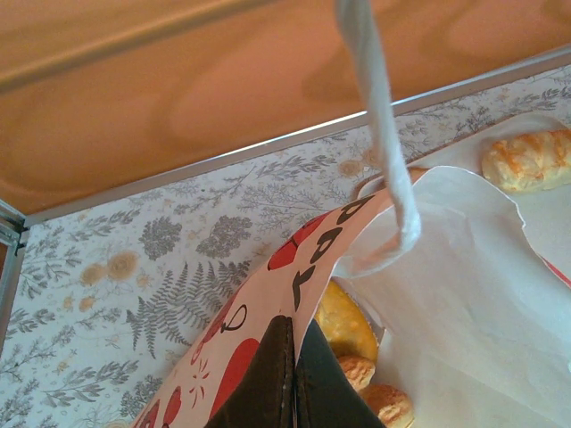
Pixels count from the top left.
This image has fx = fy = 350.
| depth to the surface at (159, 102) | 17.4 in. |
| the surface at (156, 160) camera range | 20.5 in. |
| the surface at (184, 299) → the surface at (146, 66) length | 10.8 in. |
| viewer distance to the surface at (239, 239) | 16.8 in. |
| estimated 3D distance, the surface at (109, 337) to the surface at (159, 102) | 11.4 in. |
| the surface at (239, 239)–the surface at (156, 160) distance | 7.8 in. |
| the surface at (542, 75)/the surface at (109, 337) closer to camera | The surface at (109, 337). |
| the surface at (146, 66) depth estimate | 15.9 in. |
